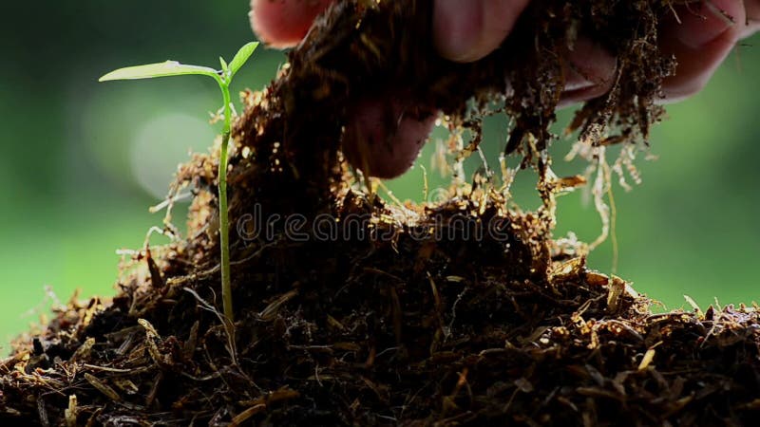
To grasp the sprout, what opening width is needed?
Answer: 2.5 cm
Okay, and how long is the plant stem?
Answer: 4.4 cm
Please tell me how long the green leaf at pixel (158, 71) is.
Answer: 2.1 cm
